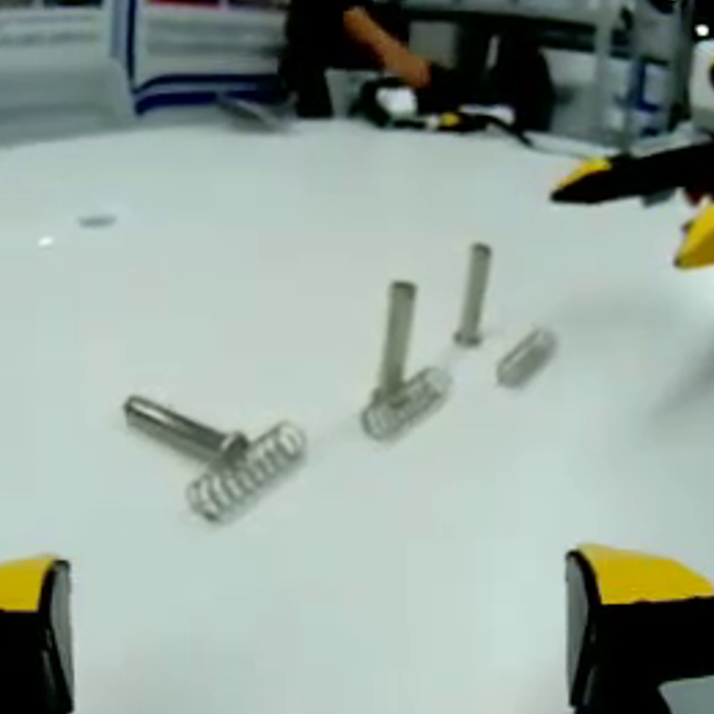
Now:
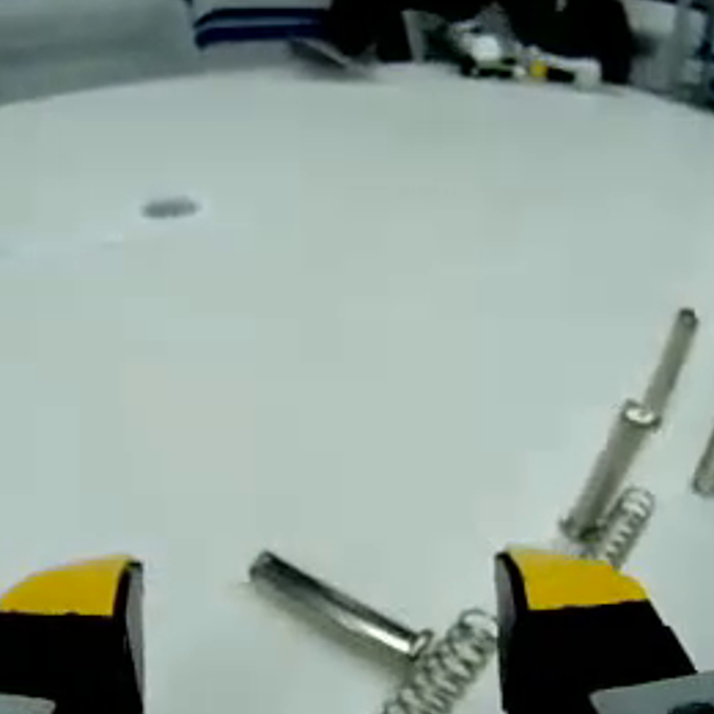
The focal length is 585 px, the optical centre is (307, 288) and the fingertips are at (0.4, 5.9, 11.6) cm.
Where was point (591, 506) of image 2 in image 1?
[388, 374]
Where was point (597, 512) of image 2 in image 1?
[393, 379]
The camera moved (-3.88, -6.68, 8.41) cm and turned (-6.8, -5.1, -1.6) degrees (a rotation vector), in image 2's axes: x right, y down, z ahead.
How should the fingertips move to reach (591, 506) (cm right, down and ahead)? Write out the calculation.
Same point in image 1: (388, 374)
Lens distortion: too large to triangulate
Depth by eye ≈ 17.3 cm
Right of the camera ≈ 9.7 cm
Down from the camera ≈ 7.5 cm
From the fingertips = (right, down, depth) − fingertips = (9.7, 7.5, 17.3) − (0.4, 5.9, 11.6) = (9.3, 1.6, 5.7) cm
Between the fingers? no
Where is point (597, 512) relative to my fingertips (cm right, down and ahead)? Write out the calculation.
Same point in image 1: (393, 379)
Lens distortion: too large to triangulate
Depth by eye ≈ 17.4 cm
Right of the camera ≈ 10.0 cm
Down from the camera ≈ 7.8 cm
From the fingertips = (right, down, depth) − fingertips = (10.0, 7.8, 17.4) − (0.4, 5.9, 11.6) = (9.6, 1.9, 5.8) cm
Between the fingers? no
